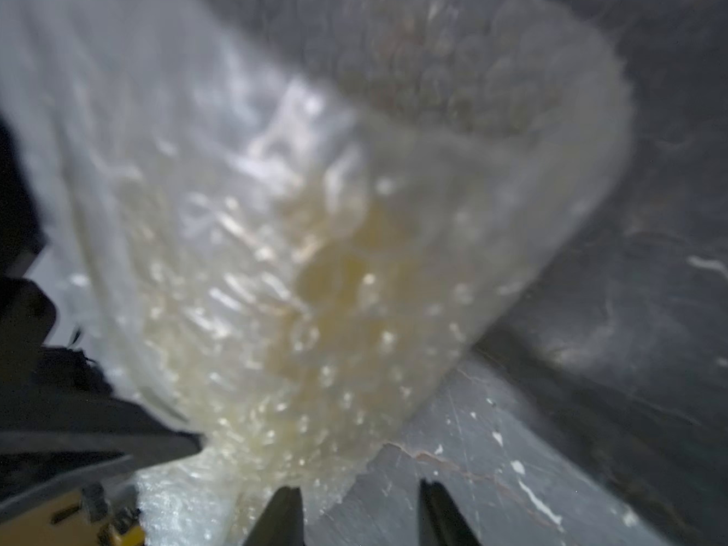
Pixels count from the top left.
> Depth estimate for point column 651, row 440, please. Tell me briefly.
It's roughly 8.3 centimetres from the lens.
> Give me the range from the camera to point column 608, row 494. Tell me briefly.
Roughly 9.2 centimetres.
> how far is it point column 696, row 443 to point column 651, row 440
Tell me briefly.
That's roughly 0.8 centimetres.
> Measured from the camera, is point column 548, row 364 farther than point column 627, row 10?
Yes.
